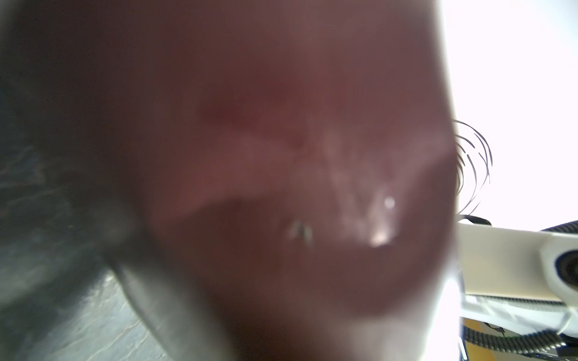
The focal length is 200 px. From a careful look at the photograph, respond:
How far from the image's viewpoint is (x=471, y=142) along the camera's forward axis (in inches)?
21.06

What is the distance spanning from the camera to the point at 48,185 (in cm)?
6.5

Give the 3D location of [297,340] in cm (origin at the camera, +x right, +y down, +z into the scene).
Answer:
(0.3, 4.7, 6.4)

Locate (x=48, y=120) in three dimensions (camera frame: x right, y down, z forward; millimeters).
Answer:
(-81, -20, 68)

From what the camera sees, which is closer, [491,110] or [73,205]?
[73,205]

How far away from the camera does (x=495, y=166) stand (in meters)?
0.548

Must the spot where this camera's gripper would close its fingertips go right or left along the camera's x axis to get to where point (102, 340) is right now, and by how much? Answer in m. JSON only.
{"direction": "left", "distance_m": 0.076}

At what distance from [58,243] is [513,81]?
78.5cm

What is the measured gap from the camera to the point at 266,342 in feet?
0.207

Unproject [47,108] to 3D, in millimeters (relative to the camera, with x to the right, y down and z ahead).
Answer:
(-81, -24, 68)

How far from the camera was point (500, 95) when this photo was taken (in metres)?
0.495

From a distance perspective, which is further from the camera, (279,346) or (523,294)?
(523,294)

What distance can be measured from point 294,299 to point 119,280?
83 millimetres

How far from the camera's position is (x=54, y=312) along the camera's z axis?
68mm

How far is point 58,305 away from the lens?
6.9 centimetres

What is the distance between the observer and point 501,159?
541 millimetres

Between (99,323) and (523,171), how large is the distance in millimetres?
858

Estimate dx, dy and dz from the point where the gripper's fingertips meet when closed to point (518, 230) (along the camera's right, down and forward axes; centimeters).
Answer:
(21.5, -0.9, 9.2)

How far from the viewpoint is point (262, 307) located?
10.3 cm

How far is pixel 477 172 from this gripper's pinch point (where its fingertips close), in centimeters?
70.6

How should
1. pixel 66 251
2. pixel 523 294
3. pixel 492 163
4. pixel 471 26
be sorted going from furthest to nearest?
pixel 492 163 > pixel 471 26 > pixel 523 294 > pixel 66 251

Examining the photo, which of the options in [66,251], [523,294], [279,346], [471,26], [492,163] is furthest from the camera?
[492,163]

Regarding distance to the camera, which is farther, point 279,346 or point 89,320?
point 279,346

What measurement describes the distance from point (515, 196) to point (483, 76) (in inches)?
13.34

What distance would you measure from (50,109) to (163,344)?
110 millimetres

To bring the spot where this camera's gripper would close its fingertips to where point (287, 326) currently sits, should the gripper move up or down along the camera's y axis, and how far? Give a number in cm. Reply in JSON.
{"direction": "down", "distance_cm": 2.0}
